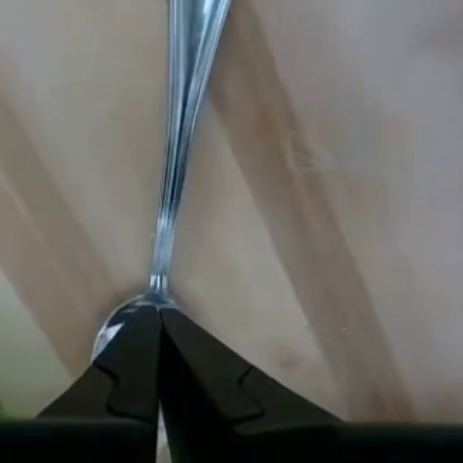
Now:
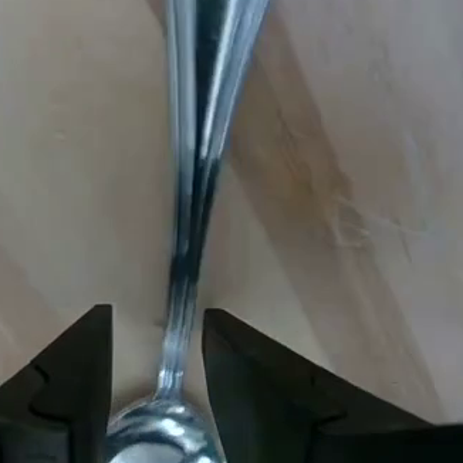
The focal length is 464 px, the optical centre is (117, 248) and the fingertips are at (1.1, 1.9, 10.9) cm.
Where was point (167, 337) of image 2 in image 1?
[158, 245]
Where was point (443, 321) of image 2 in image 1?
[373, 235]
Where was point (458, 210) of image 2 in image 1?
[382, 147]
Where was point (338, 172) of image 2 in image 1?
[292, 112]
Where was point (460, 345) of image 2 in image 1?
[387, 255]
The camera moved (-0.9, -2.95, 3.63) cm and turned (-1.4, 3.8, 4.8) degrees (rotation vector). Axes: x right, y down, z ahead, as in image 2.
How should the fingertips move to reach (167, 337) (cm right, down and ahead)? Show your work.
Match in image 1: (158, 245)
Lens distortion: small
Corrected for the turn = (158, 245) rotated by (1.4, -3.8, -4.8) degrees = (126, 232)
Disparity in y = 232 - 337 = -105 px
Pixels from centre = 232 - 248 = -16 px
Depth = (focal length * move down - pixels from centre * move ahead) / disparity = (464 * (-2.95) - (-16) * 3.63) / (-105) = (-1368.8 - (-58.08)) / (-105) = -1310.72 / (-105) = 12.5 cm
Right of the camera = (x - centre x) * depth / focal length = (167 - 117) * 12.5 / 464 = 1.3 cm
Down from the camera = (y - centre y) * depth / focal length = (337 - 248) * 12.5 / 464 = 2.4 cm
Offset = (right, down, depth) - fingertips = (1.3, 2.4, 12.5) - (1.1, 1.9, 10.9) = (0.2, 0.5, 1.6) cm
Would the fingertips close on that exact spot? maybe
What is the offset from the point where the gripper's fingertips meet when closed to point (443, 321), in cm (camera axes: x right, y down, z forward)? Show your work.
Match in image 1: (373, 235)
Lens distortion: small
Corrected for the turn = (373, 235) rotated by (1.4, -3.8, -4.8) degrees = (332, 205)
Disparity in y = 205 - 321 = -116 px
Pixels from centre = 205 - 248 = -43 px
Depth = (focal length * move down - pixels from centre * move ahead) / disparity = (464 * (-2.95) - (-43) * 3.63) / (-116) = (-1368.8 - (-156.09)) / (-116) = -1212.71 / (-116) = 10.5 cm
Right of the camera = (x - centre x) * depth / focal length = (443 - 117) * 10.5 / 464 = 7.4 cm
Down from the camera = (y - centre y) * depth / focal length = (321 - 248) * 10.5 / 464 = 1.7 cm
Offset = (right, down, depth) - fingertips = (7.4, 1.7, 10.5) - (1.1, 1.9, 10.9) = (6.3, -0.2, -0.4) cm
Would the fingertips close on that exact spot? no
